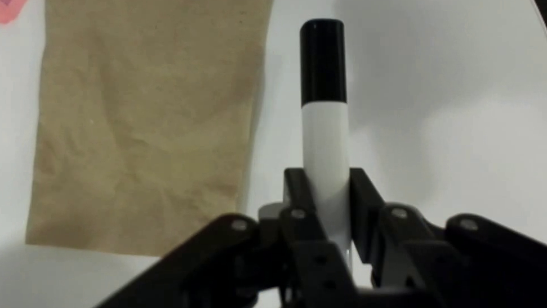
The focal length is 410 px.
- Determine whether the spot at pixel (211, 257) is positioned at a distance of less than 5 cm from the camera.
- no
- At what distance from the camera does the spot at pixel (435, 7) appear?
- about 21.3 cm
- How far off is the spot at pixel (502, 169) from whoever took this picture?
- about 23.4 cm
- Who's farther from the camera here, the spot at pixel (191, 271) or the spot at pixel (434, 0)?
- the spot at pixel (434, 0)
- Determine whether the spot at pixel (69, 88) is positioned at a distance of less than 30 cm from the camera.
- yes
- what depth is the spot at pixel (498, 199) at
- about 23.7 cm
